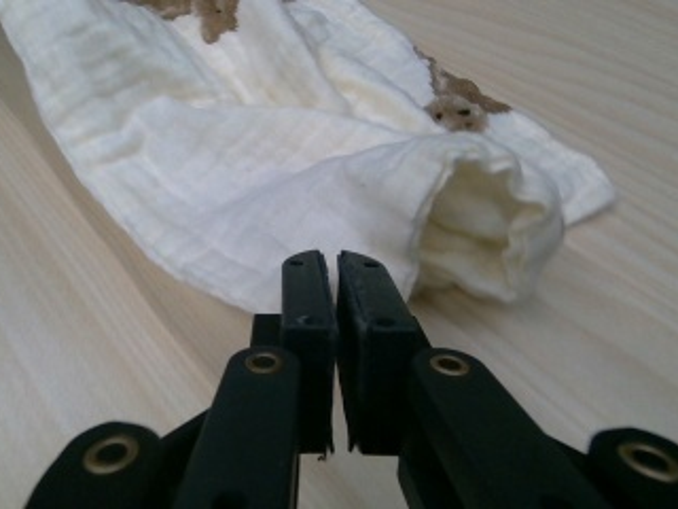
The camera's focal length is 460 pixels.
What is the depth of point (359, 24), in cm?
22.9
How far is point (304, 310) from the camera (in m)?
0.078
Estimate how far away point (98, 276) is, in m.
0.170
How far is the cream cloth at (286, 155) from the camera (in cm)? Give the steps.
True span: about 20.6 cm
Edges: (66, 155), (585, 155)
Span in pixels = 585 - 66 = 519 px
Depth = focal length * true span / span in pixels = 460 * 20.6 / 519 = 18.3 cm
